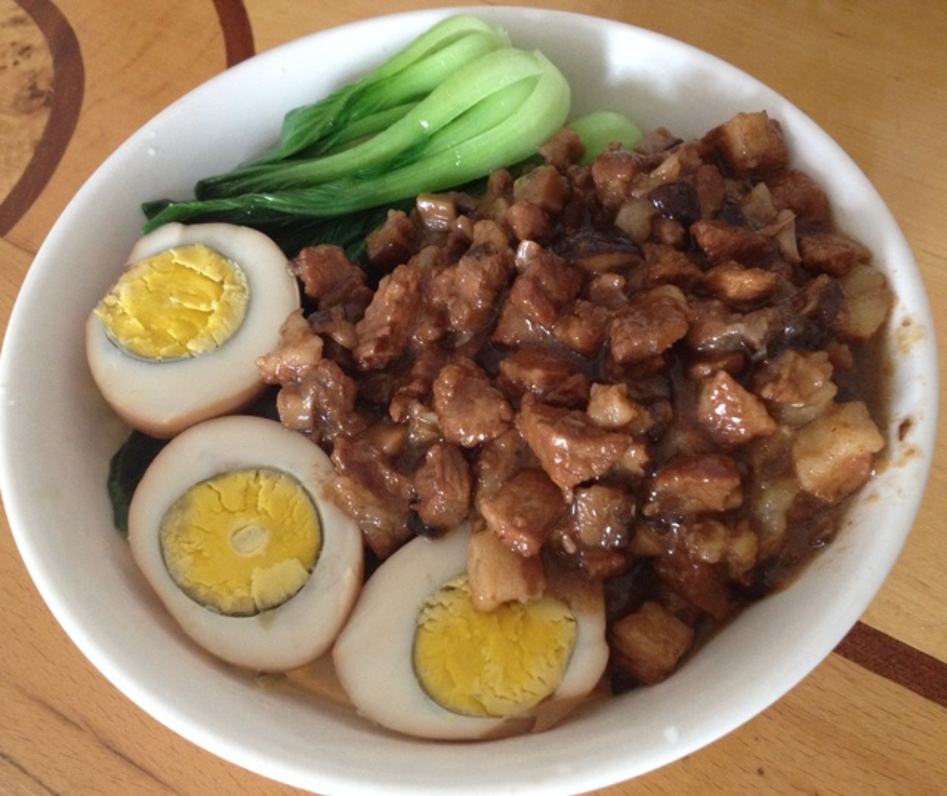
Question: I need the width of the white egg white at 392,645.
Answer: 3.9 centimeters

Question: Which one is more distant from the lens: the bok choy at 395,135 or the halved braised egg at 466,647?
Answer: the bok choy

Question: Actual length of the braised pork belly cube at 372,494, please.
Answer: 2.4 centimeters

